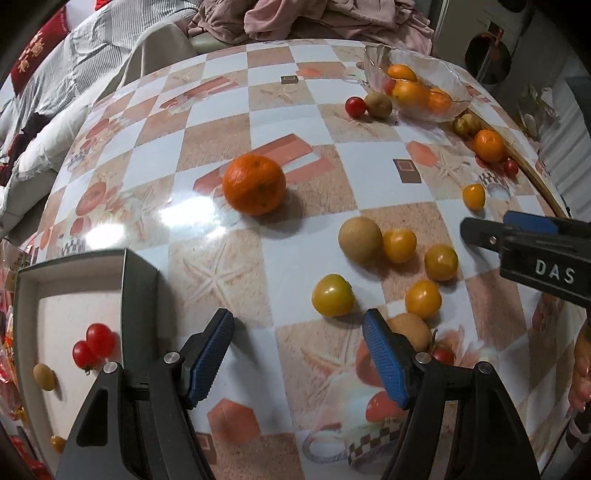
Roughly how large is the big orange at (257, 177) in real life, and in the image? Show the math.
True span ≈ 3.6 cm
Edge pixels: (244, 214), (265, 156)
Apparent span = √((265 − 244)² + (214 − 156)²) = 62 px
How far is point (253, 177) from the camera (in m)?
0.120
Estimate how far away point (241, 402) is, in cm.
10.4
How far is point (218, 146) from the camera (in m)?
0.169
